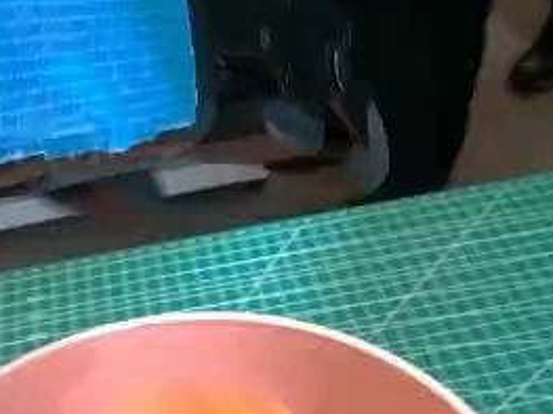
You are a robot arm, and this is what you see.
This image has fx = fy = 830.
Tell me how far into the scene point (270, 301) sits, measured from the camera.
[a] 426 mm
[b] 250 mm
[a] 426 mm
How much distance separates the camera from point (530, 89)?
[a] 1895 mm
[b] 247 mm
[c] 487 mm
[d] 961 mm
[a] 1895 mm
Kindly provide the distance between point (438, 225) and point (446, 326).
[a] 152 mm
[b] 42 mm
[c] 80 mm
[d] 291 mm
[c] 80 mm
